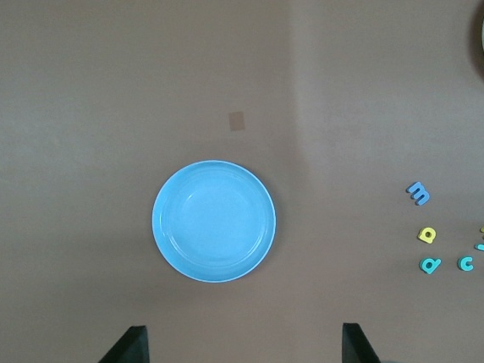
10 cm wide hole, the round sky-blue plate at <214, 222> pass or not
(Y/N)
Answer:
N
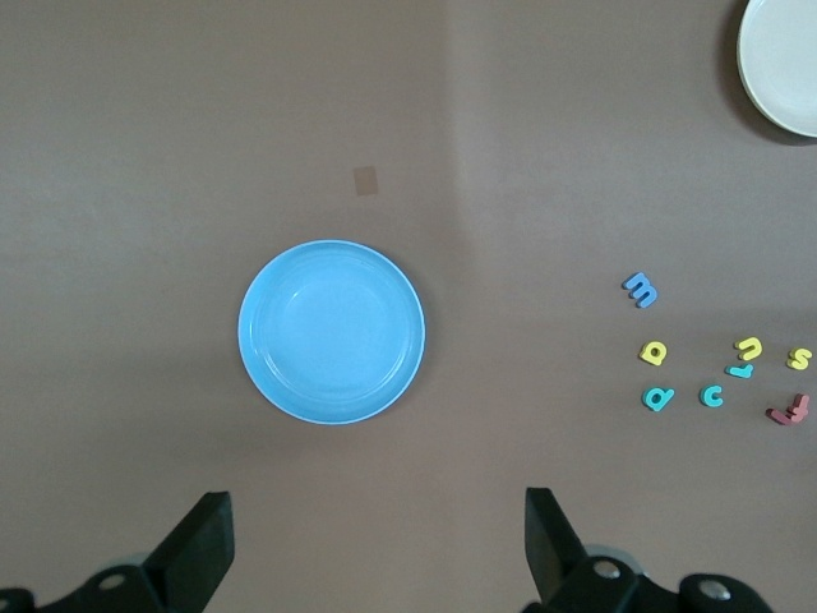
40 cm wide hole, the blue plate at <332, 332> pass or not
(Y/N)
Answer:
Y
